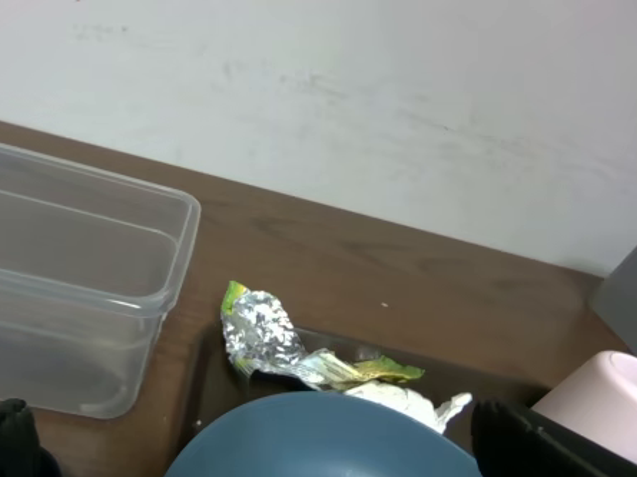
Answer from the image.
Q: If the gripper's shell got scuffed by the white cup, which side, right or left in the camera's view, would the scuff most likely be on?
A: Right.
Q: If this photo were flipped vertically, would the white cup appear on the right or left side of the gripper?
A: Right.
